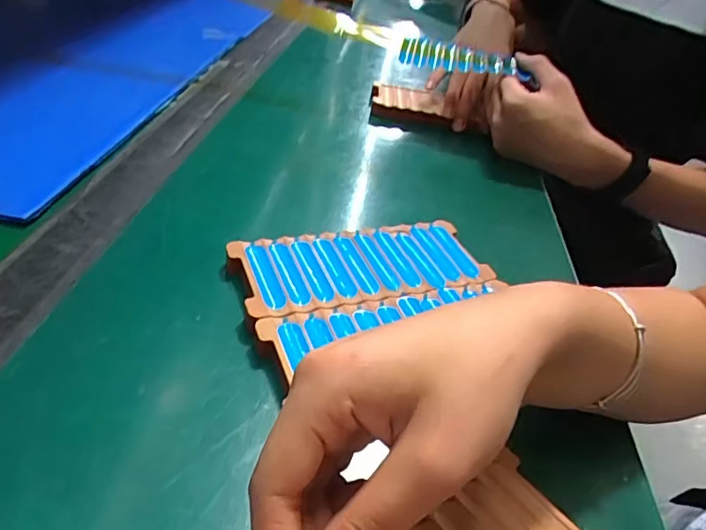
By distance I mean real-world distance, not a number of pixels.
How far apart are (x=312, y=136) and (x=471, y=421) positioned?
1.374 ft

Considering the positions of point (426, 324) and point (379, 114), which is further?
point (379, 114)

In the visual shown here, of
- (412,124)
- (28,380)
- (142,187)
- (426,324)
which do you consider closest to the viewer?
(426,324)

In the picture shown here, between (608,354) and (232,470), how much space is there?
0.596 feet

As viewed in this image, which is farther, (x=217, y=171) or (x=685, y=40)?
(x=685, y=40)

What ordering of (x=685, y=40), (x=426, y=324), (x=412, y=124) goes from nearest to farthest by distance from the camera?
(x=426, y=324) → (x=412, y=124) → (x=685, y=40)

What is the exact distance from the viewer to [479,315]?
7.69 inches

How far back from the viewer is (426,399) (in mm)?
164

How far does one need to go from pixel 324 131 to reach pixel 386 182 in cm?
10.4

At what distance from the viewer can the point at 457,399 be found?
0.539 ft

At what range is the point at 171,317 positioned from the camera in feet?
1.026

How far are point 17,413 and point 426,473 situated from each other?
0.204 meters

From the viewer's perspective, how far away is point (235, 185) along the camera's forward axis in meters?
0.449

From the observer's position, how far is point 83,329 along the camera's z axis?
29.3cm

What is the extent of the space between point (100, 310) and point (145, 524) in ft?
0.444

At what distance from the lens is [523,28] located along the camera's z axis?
80.2 cm

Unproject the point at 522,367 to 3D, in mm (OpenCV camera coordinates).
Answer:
(58, 35, 177)

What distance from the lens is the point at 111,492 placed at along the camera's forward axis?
0.227m

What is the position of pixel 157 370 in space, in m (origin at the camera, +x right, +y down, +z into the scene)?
(-0.106, 0.057, 0.280)

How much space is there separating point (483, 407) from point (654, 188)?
0.474 metres

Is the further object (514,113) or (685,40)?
(685,40)

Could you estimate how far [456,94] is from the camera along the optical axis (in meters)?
0.605

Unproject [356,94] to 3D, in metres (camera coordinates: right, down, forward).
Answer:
(0.005, -0.207, 0.632)
